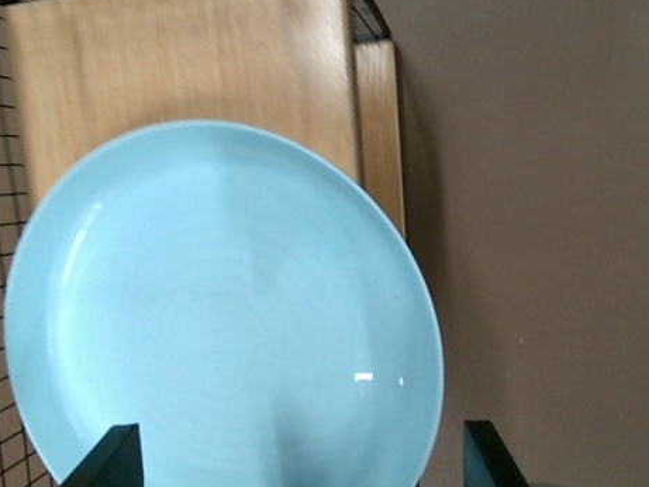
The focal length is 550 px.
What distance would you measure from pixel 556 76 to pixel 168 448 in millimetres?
299

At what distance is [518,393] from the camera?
364mm

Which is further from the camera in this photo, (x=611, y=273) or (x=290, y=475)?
(x=611, y=273)

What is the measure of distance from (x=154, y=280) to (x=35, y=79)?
105 millimetres

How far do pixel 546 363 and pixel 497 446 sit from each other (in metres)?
0.25

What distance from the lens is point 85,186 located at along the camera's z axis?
0.21 m

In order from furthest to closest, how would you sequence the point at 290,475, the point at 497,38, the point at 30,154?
the point at 497,38, the point at 30,154, the point at 290,475

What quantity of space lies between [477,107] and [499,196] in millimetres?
59

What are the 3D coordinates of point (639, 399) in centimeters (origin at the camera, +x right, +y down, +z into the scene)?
(20.3, 10.0, 34.4)

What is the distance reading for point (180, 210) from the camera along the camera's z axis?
0.698ft

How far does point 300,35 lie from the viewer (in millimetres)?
205

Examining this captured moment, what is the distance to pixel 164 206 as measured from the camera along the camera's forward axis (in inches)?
8.41

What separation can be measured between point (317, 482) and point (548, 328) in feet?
0.67

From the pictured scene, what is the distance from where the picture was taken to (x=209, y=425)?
0.23 meters

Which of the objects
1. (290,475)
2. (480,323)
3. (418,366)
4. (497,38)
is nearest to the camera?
(418,366)

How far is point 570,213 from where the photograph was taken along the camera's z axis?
0.34m

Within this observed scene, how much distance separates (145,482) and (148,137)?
0.468 ft

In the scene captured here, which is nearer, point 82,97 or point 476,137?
point 82,97

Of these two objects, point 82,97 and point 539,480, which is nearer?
point 82,97

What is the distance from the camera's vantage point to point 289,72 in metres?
0.21

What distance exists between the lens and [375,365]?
0.667 ft

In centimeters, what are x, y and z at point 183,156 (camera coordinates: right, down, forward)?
(-5.2, -3.2, 20.3)

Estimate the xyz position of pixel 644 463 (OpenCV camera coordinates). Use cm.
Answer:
(20.9, 14.4, 35.0)
